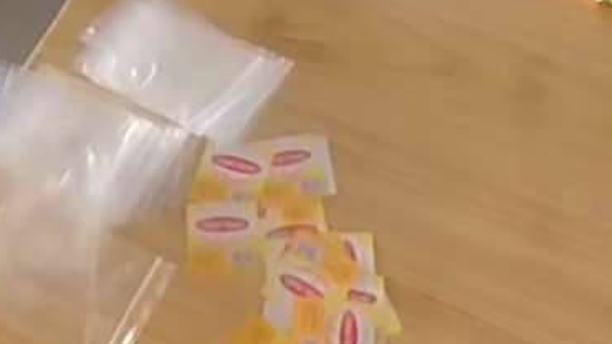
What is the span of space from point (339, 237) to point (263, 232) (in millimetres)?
42

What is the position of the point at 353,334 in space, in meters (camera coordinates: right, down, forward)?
(0.024, 0.084, 0.533)

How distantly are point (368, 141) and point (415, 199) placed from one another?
0.150 ft

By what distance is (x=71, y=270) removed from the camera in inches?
21.01

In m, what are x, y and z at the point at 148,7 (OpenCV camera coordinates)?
(-0.096, -0.100, 0.605)

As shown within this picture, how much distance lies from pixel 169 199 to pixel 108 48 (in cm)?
10.3

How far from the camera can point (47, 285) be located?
530 mm

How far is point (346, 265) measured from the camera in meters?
0.554

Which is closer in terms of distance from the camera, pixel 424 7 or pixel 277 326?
pixel 277 326

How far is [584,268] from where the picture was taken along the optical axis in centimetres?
56.8

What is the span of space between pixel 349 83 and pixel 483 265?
0.134 m

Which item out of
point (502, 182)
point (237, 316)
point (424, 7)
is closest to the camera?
point (237, 316)

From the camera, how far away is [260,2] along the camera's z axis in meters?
0.635

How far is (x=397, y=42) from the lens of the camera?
0.636 metres

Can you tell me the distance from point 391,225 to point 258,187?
0.076 metres

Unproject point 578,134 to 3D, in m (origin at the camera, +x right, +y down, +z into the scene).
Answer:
(0.158, -0.022, 0.606)

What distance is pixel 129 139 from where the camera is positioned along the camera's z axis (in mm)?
558

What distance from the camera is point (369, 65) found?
2.042 ft

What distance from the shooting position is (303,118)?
59.5 cm

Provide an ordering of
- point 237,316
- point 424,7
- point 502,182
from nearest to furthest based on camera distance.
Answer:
point 237,316
point 502,182
point 424,7

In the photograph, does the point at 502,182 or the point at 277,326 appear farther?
the point at 502,182

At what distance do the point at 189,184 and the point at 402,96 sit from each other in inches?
5.54
